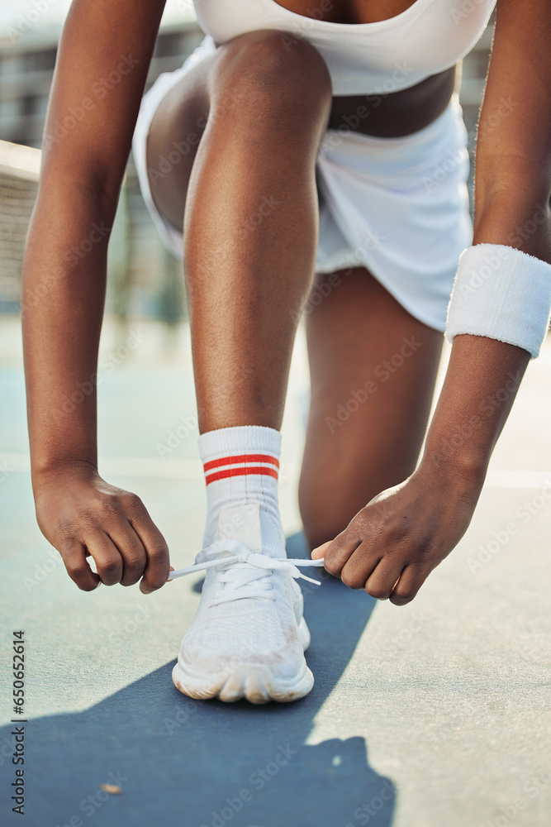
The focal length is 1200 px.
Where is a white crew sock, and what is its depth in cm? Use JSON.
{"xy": [244, 481], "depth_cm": 98.4}
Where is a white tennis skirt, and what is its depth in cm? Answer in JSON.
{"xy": [370, 202], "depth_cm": 144.5}
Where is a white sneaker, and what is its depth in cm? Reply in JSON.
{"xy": [246, 621], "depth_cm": 92.0}
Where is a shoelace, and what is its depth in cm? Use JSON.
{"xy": [243, 571], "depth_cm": 95.5}
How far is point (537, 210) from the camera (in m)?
0.966
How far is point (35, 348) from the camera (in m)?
0.976
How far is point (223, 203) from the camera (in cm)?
100.7
